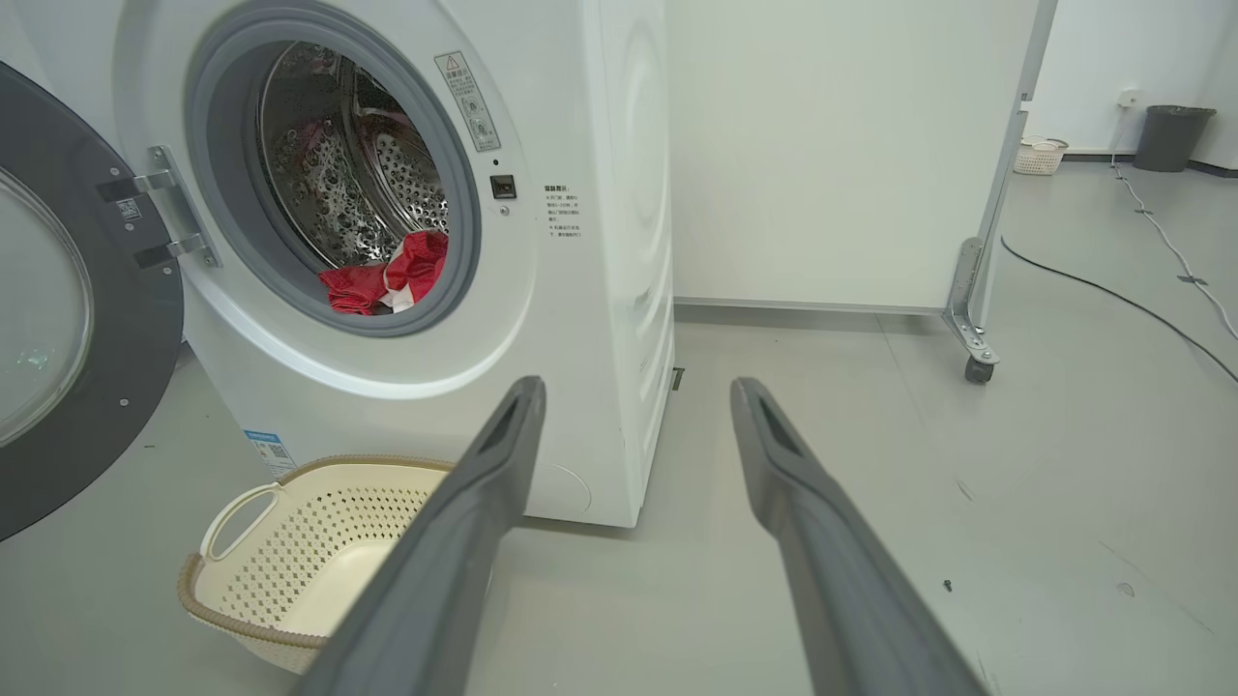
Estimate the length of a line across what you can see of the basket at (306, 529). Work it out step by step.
Real size ≈ 23.5 cm
Opposite edges: (232, 634), (358, 457)
Apparent size = √((358 - 232)² + (634 - 457)²) = 217 px
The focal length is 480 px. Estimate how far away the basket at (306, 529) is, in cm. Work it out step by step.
Distance from the camera = focal length × real size / apparent size = 480 × 23.5 / 217 = 52.0 cm
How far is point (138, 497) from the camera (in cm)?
78.0
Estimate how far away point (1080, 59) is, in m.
2.025
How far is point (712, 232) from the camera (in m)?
1.011
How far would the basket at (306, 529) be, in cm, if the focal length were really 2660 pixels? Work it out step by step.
Distance from the camera = focal length × real size / apparent size = 2660 × 23.5 / 217 = 288.1 cm
